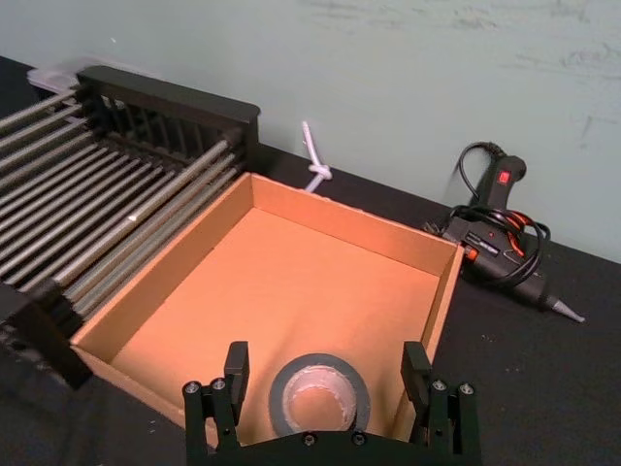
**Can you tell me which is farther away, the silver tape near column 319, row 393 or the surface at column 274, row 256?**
The surface at column 274, row 256

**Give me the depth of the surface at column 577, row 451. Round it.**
About 9 inches

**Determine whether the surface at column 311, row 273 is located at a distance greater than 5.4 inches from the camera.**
Yep

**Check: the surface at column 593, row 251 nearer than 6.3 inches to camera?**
Nope

